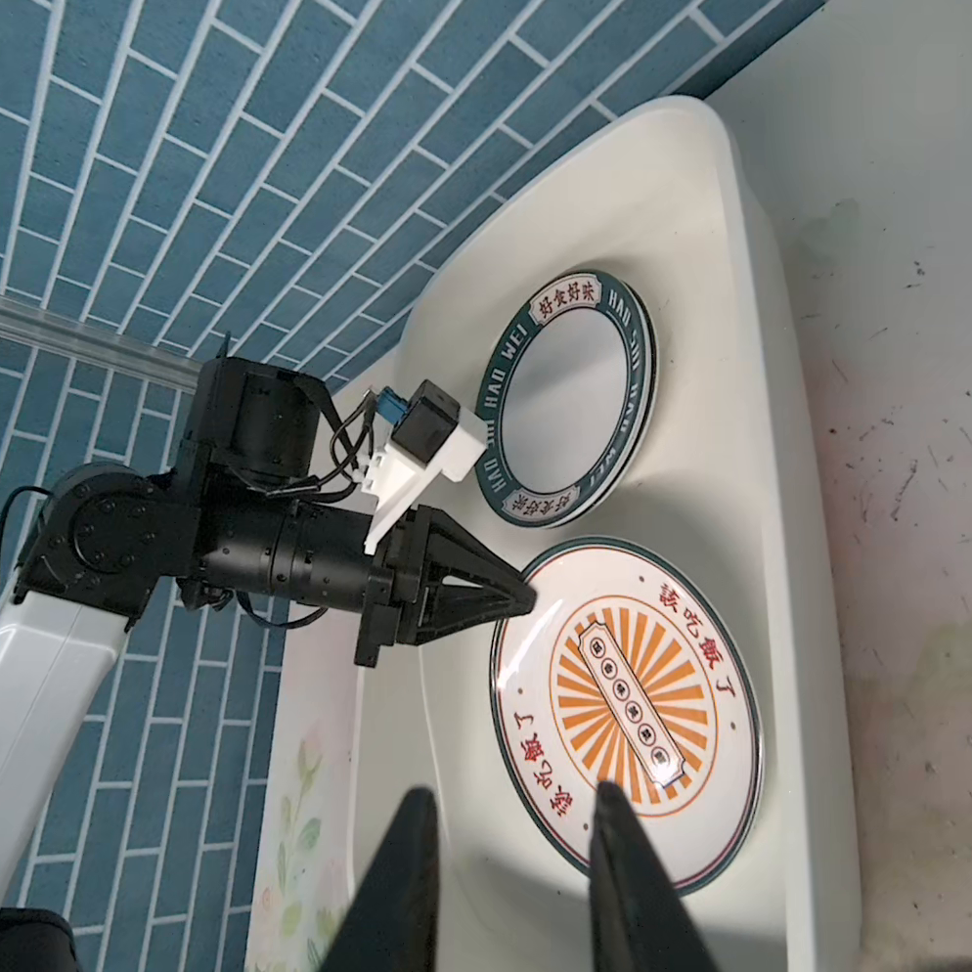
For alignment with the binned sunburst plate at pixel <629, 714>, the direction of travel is right.
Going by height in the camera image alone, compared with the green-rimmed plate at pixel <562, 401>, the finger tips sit lower.
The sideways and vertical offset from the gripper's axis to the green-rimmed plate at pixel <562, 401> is 52 millimetres to the right and 109 millimetres down.
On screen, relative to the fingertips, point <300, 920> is lower.
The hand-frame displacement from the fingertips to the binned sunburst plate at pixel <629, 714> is 80 millimetres to the right, 224 millimetres down and 218 millimetres forward.
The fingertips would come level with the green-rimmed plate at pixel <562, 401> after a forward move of 384 millimetres.
